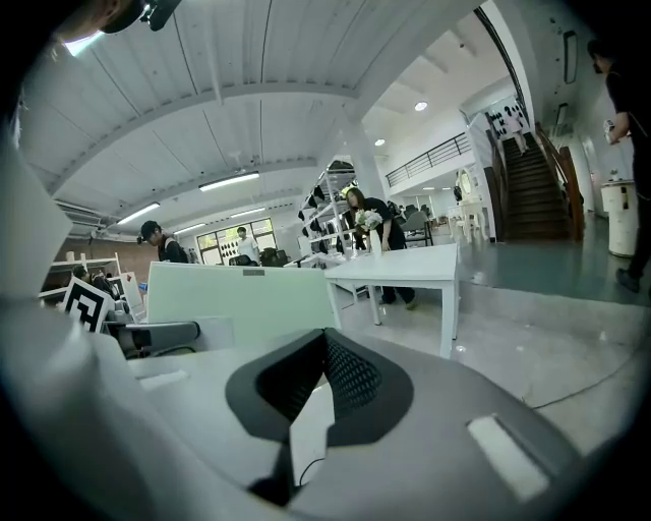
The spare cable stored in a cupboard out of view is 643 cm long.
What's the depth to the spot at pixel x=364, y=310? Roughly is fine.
The camera is 6 feet from the spot at pixel x=364, y=310.
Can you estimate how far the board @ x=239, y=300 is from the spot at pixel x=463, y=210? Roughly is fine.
12 feet
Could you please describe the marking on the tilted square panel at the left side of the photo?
It has a bold black-and-white blocky pattern, much like a fiducial marker.
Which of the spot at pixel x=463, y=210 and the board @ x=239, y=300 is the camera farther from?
The farther one is the spot at pixel x=463, y=210.
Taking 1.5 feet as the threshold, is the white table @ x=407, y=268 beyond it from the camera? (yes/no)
Yes.
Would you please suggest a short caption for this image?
Fisheye view of a bright, busy workspace
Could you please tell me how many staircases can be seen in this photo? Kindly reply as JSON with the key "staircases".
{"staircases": 1}
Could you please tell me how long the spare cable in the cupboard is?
643 cm
